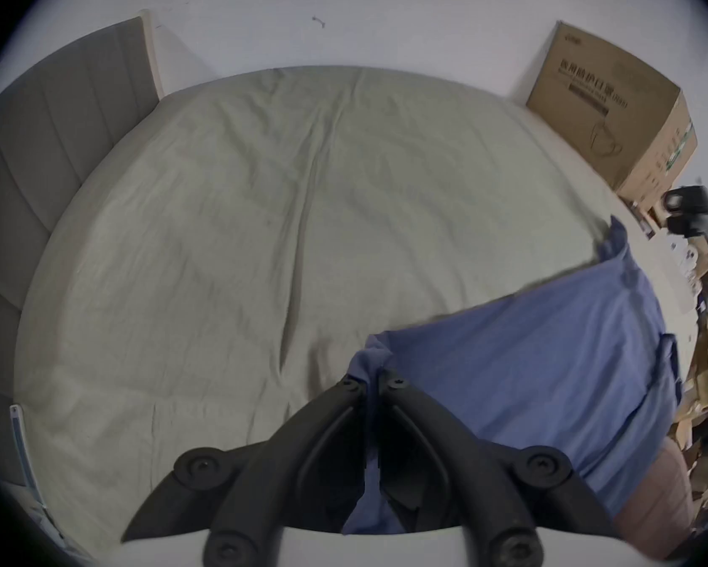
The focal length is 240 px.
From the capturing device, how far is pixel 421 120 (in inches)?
14.39

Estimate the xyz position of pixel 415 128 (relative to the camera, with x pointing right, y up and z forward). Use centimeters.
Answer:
(10.2, 26.3, 34.3)

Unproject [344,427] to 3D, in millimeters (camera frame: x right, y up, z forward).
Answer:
(-4, -49, 72)

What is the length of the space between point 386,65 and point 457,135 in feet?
1.815

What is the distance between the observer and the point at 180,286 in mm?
181

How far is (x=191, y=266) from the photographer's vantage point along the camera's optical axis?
0.191 meters

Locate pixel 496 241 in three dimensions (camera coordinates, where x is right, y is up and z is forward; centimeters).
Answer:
(15.7, 4.6, 23.2)

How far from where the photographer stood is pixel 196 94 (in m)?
0.450

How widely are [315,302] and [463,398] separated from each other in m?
0.137

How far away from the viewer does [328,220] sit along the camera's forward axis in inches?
8.85

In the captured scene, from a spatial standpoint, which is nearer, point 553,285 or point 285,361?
point 285,361

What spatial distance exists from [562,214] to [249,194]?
459mm

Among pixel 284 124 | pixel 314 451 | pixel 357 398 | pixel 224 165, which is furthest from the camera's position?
pixel 284 124

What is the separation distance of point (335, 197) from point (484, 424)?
0.822 feet

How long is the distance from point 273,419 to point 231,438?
3.6cm

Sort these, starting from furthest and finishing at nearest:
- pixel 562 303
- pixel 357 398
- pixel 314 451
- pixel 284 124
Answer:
pixel 284 124, pixel 562 303, pixel 357 398, pixel 314 451

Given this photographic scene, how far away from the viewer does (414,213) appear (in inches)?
9.39

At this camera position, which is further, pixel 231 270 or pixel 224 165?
pixel 224 165

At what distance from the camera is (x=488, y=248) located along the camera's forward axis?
226mm

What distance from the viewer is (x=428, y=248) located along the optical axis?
0.218m

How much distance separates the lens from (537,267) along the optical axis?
0.221 meters

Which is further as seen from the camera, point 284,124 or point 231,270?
point 284,124

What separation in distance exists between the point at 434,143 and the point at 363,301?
293mm
